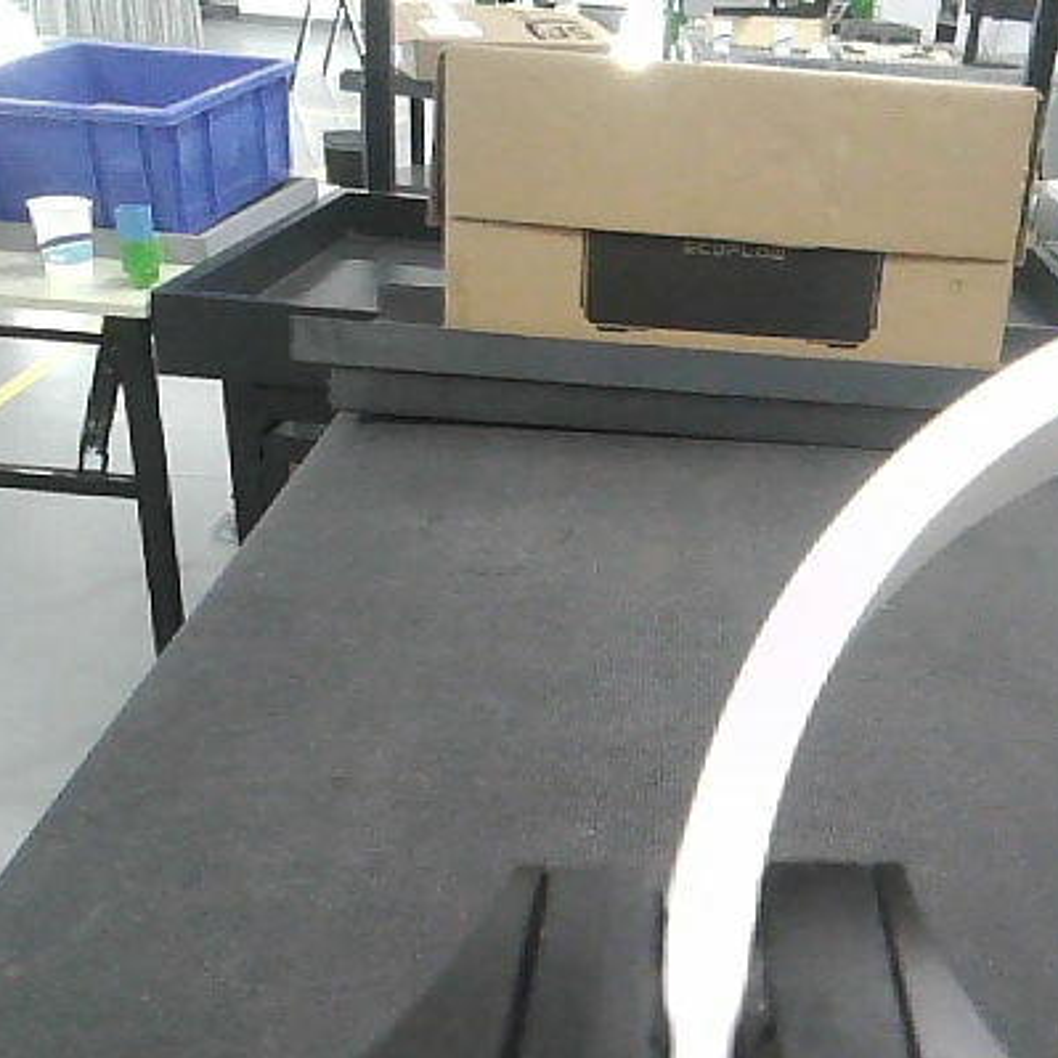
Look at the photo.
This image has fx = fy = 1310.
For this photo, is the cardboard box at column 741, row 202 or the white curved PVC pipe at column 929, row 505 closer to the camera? white curved PVC pipe
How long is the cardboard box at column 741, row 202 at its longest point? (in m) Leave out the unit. 0.454
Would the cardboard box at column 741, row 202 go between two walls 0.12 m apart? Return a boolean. false
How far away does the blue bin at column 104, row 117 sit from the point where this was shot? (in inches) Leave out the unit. 61.8
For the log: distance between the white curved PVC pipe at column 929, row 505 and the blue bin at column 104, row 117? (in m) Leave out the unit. 1.683
